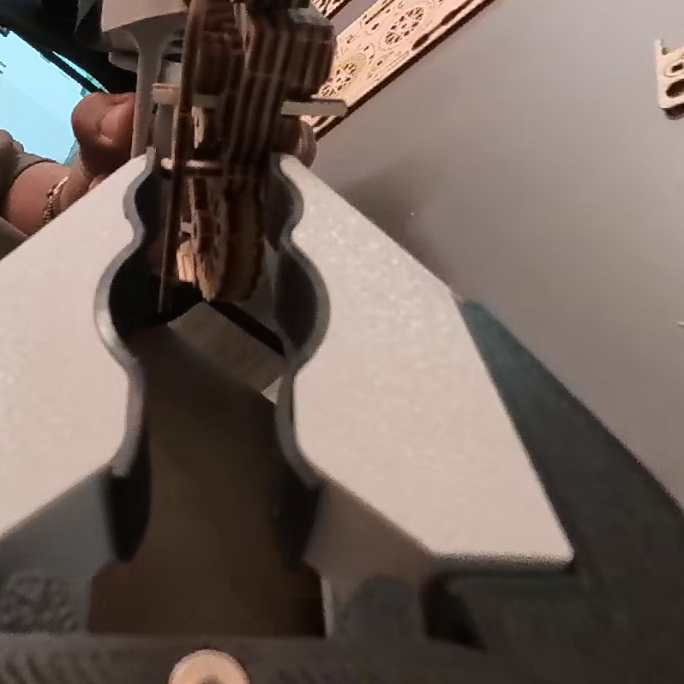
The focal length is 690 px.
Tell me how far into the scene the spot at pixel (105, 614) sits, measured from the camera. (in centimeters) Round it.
21 cm
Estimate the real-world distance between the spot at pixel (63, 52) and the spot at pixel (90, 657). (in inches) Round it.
50 in
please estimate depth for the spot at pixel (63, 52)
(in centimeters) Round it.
109 cm
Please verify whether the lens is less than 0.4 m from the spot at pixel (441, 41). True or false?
true
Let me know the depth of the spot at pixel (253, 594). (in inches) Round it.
8 in
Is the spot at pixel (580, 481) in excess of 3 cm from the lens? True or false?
true
